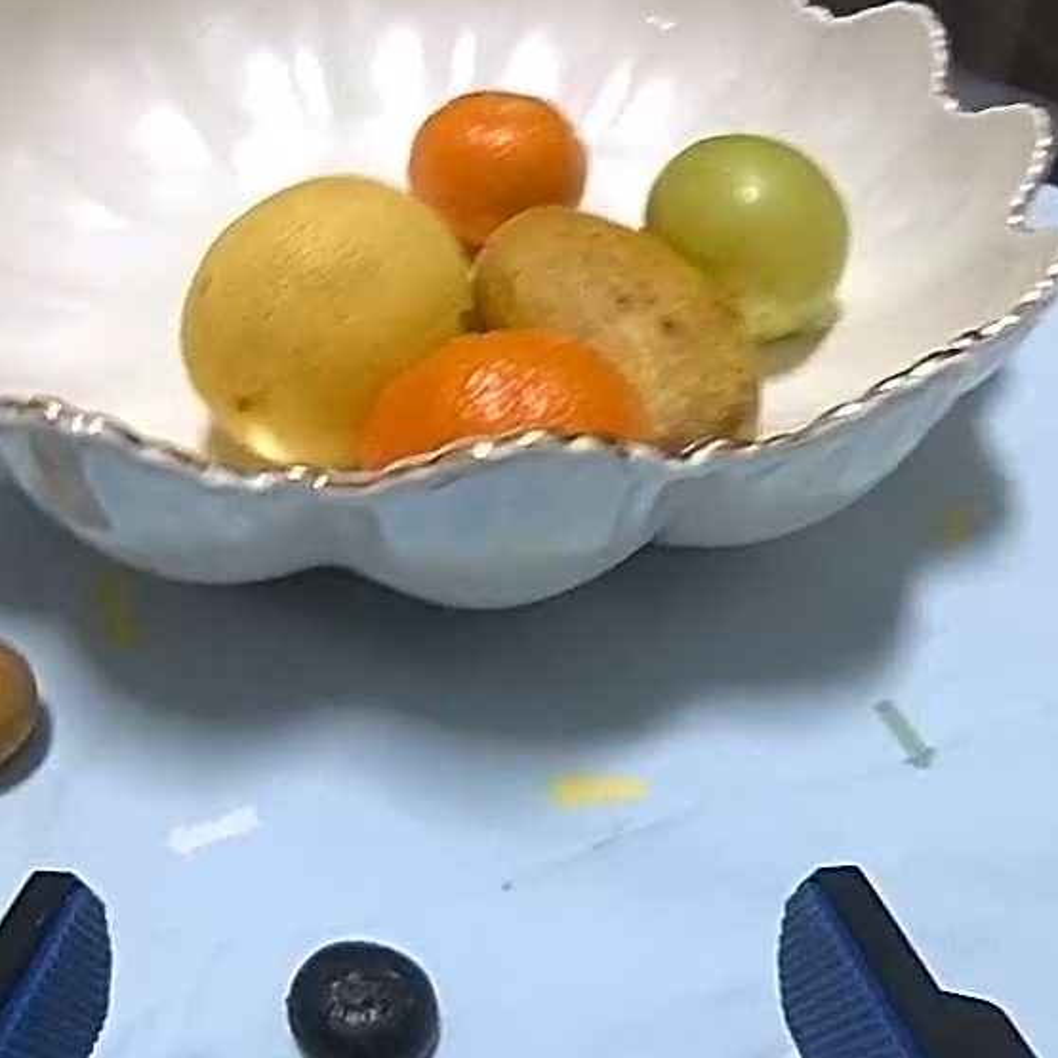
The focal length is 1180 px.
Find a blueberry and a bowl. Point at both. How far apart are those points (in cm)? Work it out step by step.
Blueberry: at (365, 1015), depth ~ 15.3 cm
Bowl: at (427, 481), depth ~ 14.9 cm
Difference in the image plane ~ 7.3 cm
Depth difference = 15.3 - 14.9 = 0.4 cm
Straight-line distance = sqrt(difference in the image plane**2 + depth difference**2) = sqrt(7.3**2 + 0.4**2) = 7.3 cm
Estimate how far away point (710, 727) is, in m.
0.199
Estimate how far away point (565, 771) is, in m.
0.193
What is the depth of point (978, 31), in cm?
53.3
